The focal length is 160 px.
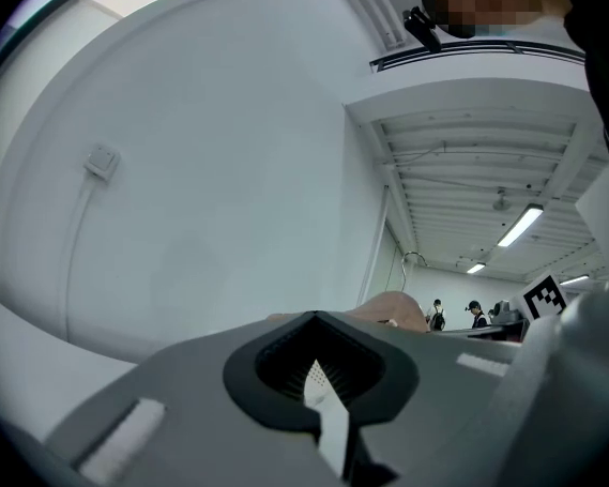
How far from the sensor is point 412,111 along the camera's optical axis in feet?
2.467

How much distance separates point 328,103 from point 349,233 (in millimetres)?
941

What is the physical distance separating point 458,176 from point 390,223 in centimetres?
137.9

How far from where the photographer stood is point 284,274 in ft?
2.565

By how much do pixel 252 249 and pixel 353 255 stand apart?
0.926 meters

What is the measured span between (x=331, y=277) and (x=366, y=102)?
127.4 cm

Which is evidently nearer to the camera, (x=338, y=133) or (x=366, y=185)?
(x=338, y=133)

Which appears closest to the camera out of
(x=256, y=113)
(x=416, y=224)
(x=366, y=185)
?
(x=256, y=113)

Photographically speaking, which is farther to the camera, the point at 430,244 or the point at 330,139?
the point at 430,244

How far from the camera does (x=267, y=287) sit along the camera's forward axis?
717 millimetres

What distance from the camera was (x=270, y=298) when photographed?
28.99 inches

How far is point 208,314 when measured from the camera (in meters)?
0.531

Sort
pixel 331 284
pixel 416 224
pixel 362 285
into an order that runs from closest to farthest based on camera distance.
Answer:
pixel 331 284
pixel 362 285
pixel 416 224

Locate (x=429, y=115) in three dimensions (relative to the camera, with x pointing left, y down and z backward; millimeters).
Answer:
(-1023, -1066, -881)

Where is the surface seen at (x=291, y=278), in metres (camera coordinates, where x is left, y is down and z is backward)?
(0.067, 0.183, -0.826)

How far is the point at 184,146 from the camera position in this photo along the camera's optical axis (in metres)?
0.398

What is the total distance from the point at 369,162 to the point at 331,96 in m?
0.725

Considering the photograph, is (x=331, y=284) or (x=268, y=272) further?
(x=331, y=284)

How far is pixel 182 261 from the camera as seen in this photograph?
0.457 meters

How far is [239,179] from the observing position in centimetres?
55.6

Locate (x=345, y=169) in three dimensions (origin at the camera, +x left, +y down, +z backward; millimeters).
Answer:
(-286, -529, -1062)

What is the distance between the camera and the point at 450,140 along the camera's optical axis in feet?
3.215

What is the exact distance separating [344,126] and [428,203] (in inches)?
75.75
